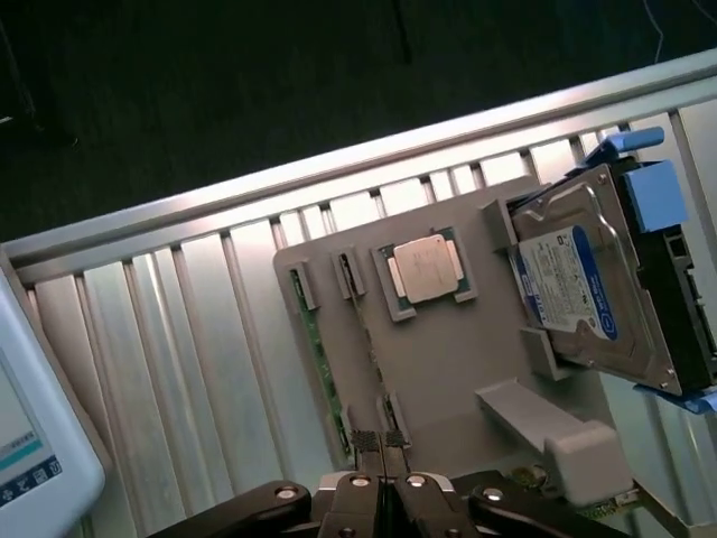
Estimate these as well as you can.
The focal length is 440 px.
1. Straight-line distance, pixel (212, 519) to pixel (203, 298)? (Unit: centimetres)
26.8 centimeters
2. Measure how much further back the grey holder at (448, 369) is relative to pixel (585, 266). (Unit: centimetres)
10.6 centimeters
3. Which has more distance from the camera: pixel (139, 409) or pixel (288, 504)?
pixel (139, 409)
